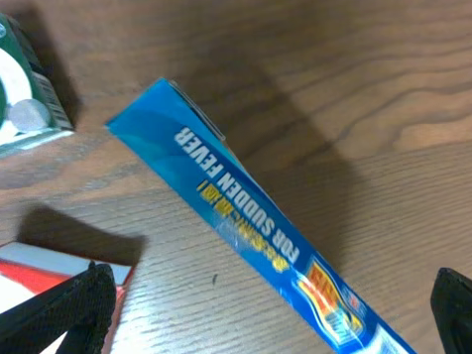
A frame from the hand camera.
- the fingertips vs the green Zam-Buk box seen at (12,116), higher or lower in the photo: lower
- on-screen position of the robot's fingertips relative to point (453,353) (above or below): above
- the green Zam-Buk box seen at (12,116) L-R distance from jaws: left 13 centimetres
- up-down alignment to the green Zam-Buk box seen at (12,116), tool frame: up 3 centimetres
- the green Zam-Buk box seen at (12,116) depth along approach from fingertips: 9 centimetres
